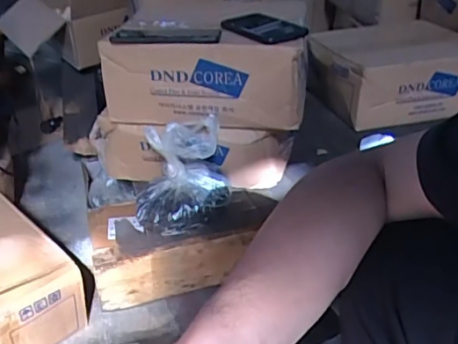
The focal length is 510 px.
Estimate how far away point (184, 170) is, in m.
0.72
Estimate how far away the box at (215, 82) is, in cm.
83.8
